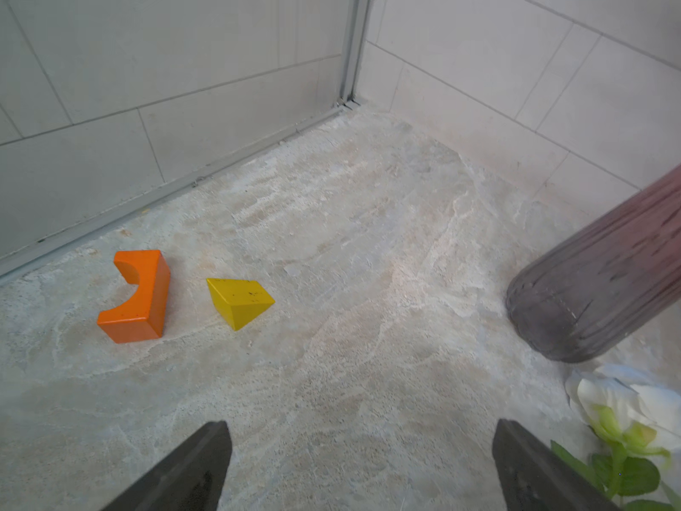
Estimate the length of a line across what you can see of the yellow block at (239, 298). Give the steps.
Actual span: about 3.8 cm
Opposite edges: (224, 279), (255, 317)
Span in the image = sqrt((255 - 224)^2 + (317 - 279)^2) = 49 px
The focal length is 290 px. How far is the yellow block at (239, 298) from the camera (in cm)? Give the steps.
Distance from the camera = focal length * actual span / span in the image = 290 * 3.8 / 49 = 22.5 cm
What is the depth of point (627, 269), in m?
0.225
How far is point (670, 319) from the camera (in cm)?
37.1
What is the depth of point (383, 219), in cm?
35.2
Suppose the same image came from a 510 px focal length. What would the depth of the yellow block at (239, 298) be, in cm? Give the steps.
Distance from the camera = focal length * actual span / span in the image = 510 * 3.8 / 49 = 39.6 cm
